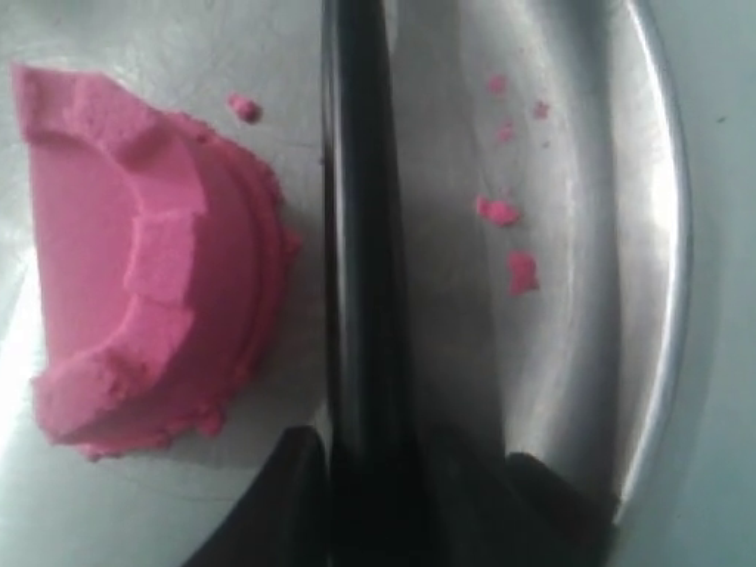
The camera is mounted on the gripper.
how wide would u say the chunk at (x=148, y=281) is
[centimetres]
5.0
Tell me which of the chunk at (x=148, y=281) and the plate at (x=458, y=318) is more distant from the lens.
plate
